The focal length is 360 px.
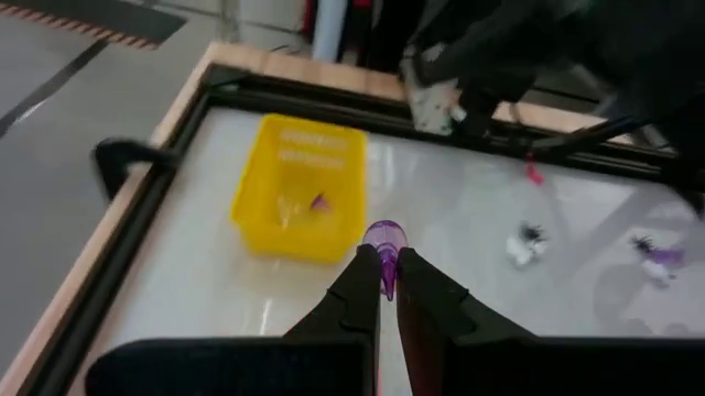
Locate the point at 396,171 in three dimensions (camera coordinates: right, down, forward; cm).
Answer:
(5.2, -3.9, 45.7)

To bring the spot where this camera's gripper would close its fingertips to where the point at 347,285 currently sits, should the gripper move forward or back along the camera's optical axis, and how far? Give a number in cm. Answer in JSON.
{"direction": "back", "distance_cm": 3.1}

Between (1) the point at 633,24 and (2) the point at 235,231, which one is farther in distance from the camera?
(2) the point at 235,231

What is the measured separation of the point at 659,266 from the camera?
0.428 metres

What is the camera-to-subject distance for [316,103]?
1.687 ft

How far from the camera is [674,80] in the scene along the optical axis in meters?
0.146

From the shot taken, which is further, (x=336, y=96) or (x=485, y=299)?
(x=336, y=96)

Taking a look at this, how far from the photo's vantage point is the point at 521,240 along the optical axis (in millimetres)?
416

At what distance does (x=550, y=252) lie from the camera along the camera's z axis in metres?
0.415

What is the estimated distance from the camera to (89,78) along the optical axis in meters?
1.775

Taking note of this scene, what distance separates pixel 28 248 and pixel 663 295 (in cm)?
158.9

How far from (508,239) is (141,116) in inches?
70.16

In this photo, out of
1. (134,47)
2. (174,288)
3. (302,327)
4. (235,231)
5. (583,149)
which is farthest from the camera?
(134,47)

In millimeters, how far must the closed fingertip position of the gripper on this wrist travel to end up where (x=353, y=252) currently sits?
249

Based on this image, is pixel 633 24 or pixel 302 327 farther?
pixel 633 24

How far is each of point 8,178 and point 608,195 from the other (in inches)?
71.81

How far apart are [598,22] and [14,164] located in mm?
1842

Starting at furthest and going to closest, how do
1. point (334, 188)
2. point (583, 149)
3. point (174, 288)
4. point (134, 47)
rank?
1. point (134, 47)
2. point (583, 149)
3. point (334, 188)
4. point (174, 288)

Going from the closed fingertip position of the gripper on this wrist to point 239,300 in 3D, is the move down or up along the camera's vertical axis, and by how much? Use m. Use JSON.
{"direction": "down", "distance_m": 0.065}

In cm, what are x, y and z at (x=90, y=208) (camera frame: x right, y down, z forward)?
(-95.8, 2.4, 127.9)

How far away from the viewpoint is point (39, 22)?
1995mm

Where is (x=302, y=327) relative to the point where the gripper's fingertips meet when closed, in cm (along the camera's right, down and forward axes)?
(-1.9, 0.3, -4.8)

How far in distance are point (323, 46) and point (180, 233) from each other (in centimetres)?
147.8

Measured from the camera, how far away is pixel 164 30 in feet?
7.305

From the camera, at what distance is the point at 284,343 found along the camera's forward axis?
0.116ft

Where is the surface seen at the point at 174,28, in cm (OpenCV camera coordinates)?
(-116.3, -111.9, 227.2)

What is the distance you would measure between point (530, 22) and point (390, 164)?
0.297m
